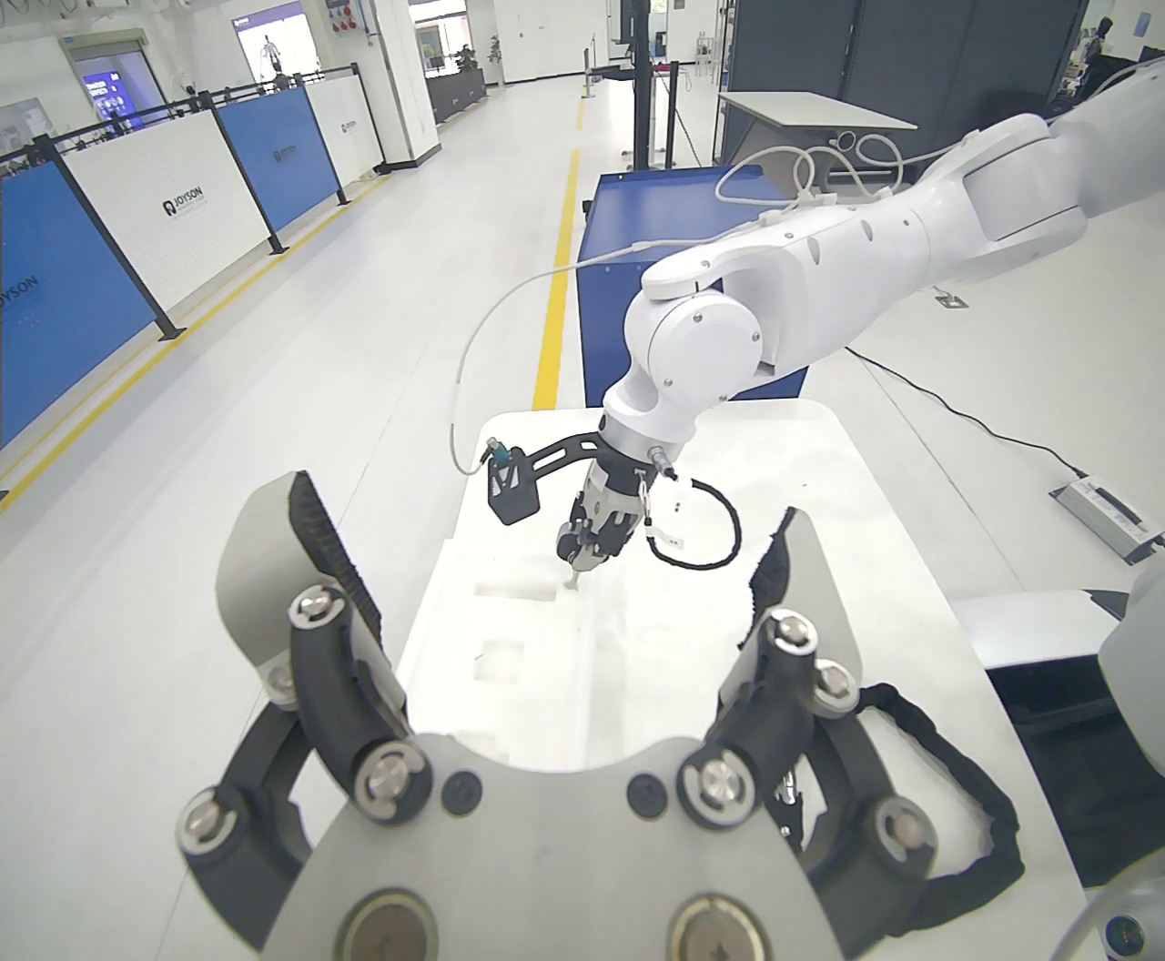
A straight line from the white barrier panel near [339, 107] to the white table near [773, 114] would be four hundred sixty-one centimetres long.
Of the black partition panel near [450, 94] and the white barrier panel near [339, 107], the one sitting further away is the black partition panel.
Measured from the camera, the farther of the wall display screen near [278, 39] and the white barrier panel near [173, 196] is the wall display screen.
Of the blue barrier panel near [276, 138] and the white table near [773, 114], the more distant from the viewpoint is the blue barrier panel.
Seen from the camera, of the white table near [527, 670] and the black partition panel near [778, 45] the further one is the black partition panel.
